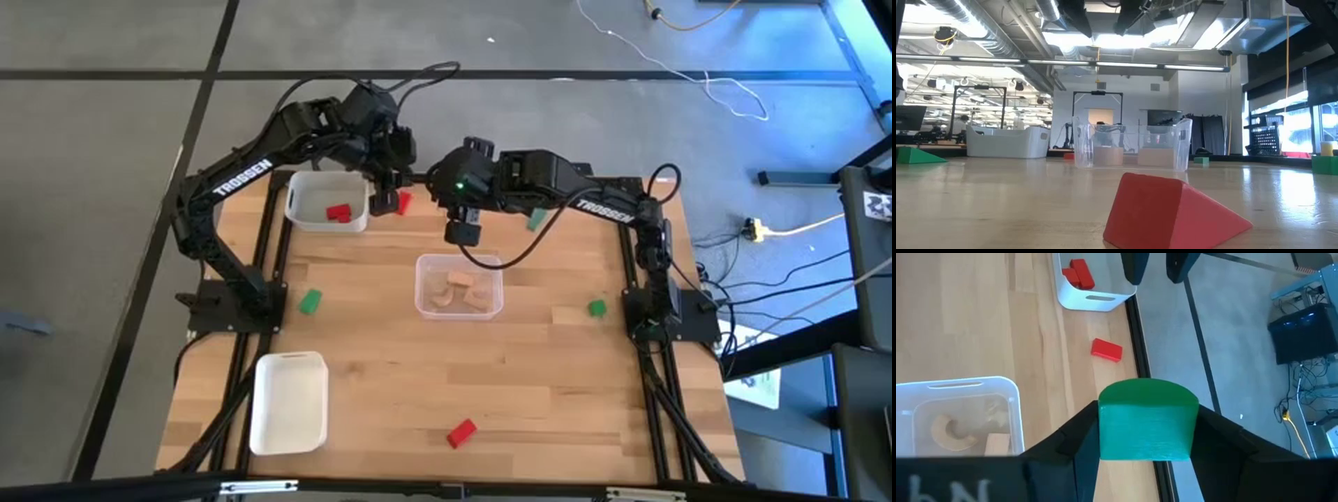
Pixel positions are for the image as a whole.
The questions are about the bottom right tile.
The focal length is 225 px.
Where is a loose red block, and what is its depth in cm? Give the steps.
Position in the image: (1106, 350)
Edge pixels: (1091, 345), (1122, 355)
Size in the image = √((1122 - 1091)² + (355 - 345)²) = 33 px
Actual size ≈ 6.5 cm
Depth = focal length × actual size / size in the image = 225 × 6.5 / 33 = 44.3 cm
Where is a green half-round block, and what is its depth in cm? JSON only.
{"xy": [1148, 419], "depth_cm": 8.9}
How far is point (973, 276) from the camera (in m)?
0.372
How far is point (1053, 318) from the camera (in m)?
0.422
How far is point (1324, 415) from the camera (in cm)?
231.3
